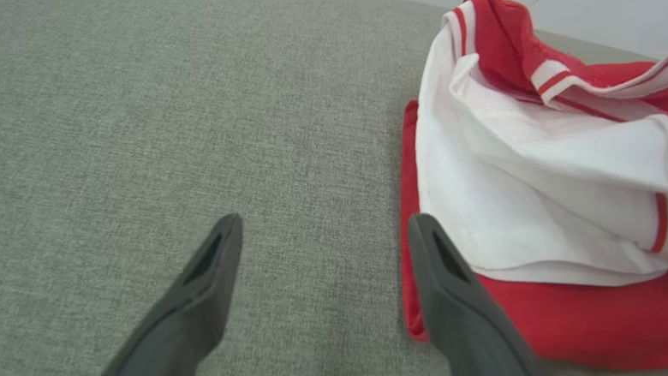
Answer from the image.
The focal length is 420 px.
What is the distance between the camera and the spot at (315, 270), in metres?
0.160 metres
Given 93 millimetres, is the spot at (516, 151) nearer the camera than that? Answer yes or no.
no
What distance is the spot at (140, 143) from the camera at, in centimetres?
18.1 centimetres
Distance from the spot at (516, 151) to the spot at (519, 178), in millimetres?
13 millimetres
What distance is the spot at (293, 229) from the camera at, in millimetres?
168 millimetres
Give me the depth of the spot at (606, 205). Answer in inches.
6.1 inches
